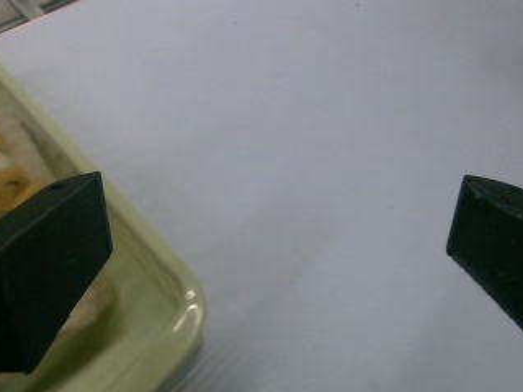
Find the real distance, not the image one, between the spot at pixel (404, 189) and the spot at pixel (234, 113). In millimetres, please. Looks like 135 mm.
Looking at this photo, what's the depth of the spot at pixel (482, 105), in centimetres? It's about 27.9 cm away.
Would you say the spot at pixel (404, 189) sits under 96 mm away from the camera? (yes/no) no
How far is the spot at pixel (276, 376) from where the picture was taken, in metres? About 0.180 m.
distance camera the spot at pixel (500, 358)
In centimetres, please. 18.6 cm, roughly.
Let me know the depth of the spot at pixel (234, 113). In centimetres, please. It's about 27.1 cm away.
